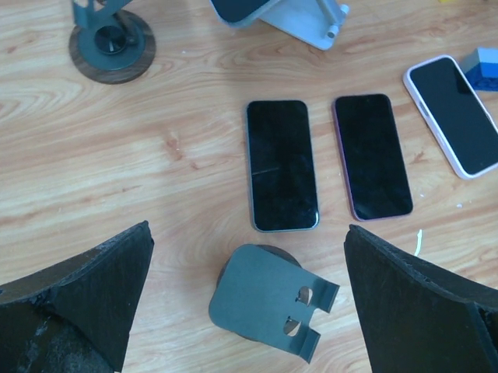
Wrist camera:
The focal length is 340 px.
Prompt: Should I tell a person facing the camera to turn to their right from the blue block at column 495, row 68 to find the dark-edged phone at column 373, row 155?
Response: yes

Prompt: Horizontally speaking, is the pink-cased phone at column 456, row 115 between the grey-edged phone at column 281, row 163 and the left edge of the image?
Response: no

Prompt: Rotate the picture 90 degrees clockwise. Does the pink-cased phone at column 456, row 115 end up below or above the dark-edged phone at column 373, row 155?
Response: below

